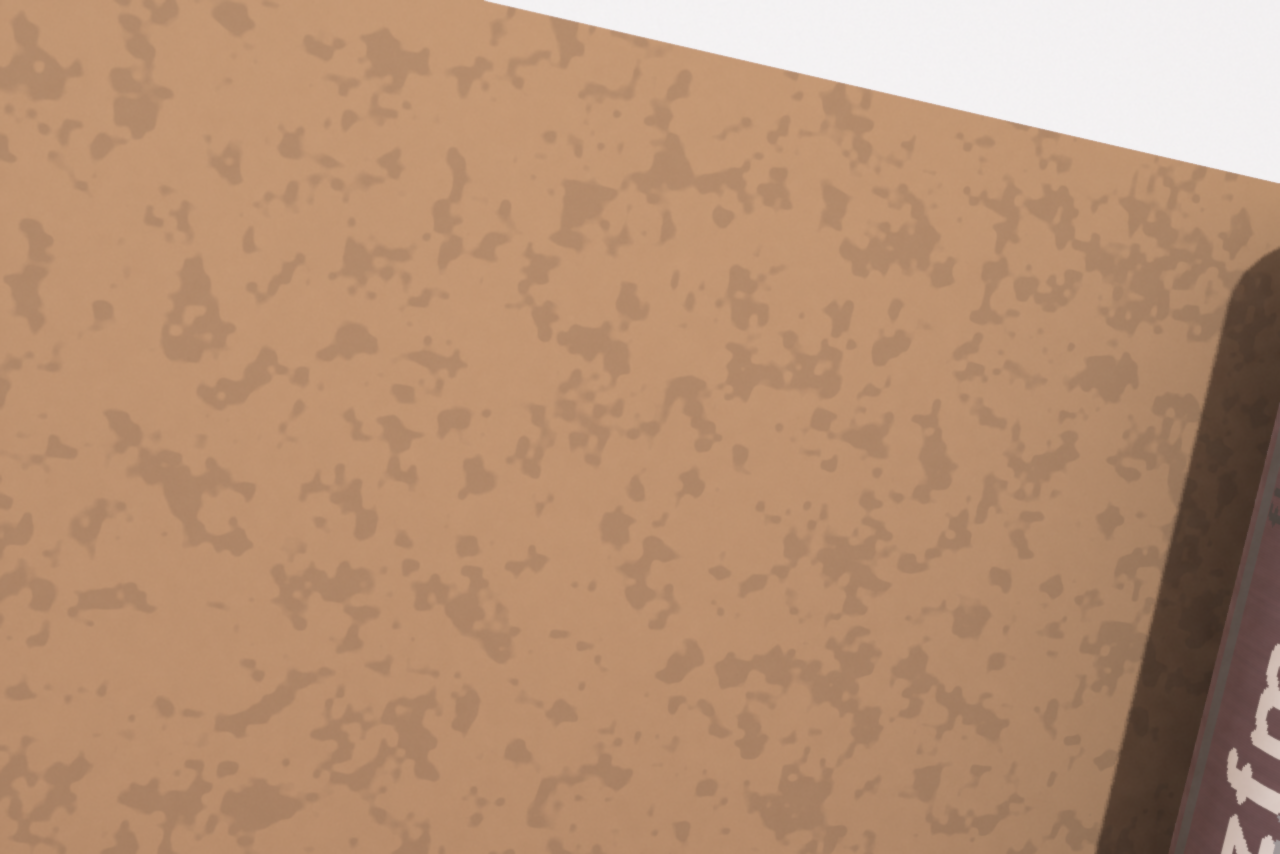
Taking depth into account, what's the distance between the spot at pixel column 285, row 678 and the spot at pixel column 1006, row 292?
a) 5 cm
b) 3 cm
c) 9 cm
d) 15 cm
c
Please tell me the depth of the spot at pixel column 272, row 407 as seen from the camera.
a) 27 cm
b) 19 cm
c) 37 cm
b
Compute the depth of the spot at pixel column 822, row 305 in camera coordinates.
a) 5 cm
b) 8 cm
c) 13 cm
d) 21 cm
d
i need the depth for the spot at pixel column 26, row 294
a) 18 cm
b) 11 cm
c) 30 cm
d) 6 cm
a
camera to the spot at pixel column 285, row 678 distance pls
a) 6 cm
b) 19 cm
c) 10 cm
b
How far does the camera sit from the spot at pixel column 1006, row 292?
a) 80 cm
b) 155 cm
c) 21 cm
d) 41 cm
c
